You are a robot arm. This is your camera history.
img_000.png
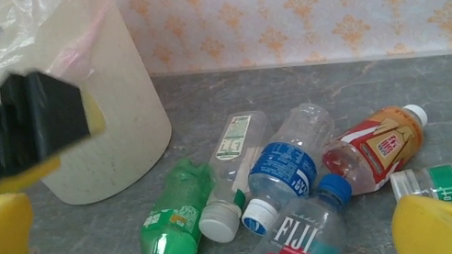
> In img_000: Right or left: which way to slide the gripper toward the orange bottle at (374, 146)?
right
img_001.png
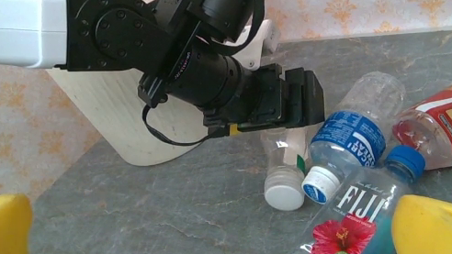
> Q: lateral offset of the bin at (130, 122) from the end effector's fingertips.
0.114 metres left
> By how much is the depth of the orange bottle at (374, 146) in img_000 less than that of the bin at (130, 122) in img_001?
0.162 metres
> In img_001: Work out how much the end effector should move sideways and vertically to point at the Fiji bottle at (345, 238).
0.100 metres right and 0.154 metres down
